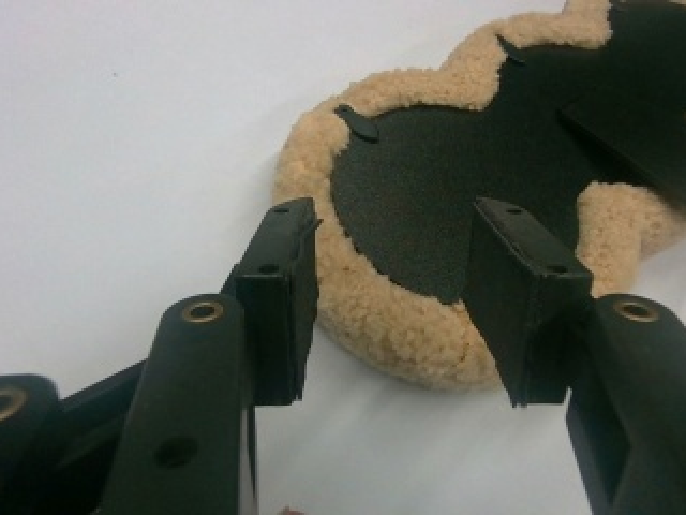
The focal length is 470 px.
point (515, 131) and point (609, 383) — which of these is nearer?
point (609, 383)

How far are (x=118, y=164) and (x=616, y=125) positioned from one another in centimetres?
21.2

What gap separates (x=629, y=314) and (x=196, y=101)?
0.20 meters

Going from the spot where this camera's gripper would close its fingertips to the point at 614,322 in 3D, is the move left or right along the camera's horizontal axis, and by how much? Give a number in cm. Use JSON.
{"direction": "right", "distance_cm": 3.3}

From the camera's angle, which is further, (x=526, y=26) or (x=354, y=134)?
(x=526, y=26)

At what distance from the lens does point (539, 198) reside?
0.590ft

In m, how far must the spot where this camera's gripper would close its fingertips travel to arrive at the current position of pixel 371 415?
0.07

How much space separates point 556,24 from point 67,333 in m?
0.25

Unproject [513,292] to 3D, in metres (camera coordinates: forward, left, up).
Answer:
(0.086, -0.032, -0.007)

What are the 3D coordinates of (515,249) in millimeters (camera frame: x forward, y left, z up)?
(87, -33, 1)

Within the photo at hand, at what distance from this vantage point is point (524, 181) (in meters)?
0.18

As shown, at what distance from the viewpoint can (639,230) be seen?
0.17 meters

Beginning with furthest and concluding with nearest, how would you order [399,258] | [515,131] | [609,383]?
[515,131], [399,258], [609,383]

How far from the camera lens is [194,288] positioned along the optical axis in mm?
172

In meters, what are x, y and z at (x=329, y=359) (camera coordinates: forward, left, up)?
(0.163, 0.005, -0.035)

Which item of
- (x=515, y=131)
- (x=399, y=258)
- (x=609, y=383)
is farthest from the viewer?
(x=515, y=131)

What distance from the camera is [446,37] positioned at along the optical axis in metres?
0.27

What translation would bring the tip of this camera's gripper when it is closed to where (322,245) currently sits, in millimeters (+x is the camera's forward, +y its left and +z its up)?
(49, 16, -1)

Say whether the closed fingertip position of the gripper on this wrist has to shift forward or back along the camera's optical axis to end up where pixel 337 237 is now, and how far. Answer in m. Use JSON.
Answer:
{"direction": "forward", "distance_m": 0.051}

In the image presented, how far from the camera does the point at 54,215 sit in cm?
18.2

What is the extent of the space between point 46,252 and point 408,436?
14.5cm

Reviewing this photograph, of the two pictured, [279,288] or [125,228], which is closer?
[279,288]

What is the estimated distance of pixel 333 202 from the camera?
0.17 meters

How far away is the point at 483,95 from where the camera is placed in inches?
7.89

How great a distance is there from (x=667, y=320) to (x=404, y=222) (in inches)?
4.05

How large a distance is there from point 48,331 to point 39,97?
0.12 metres

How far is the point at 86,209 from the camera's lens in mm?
185
